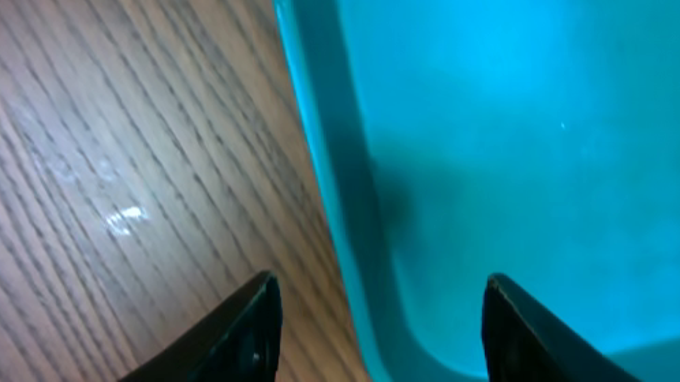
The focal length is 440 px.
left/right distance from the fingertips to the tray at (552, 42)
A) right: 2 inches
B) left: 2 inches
A

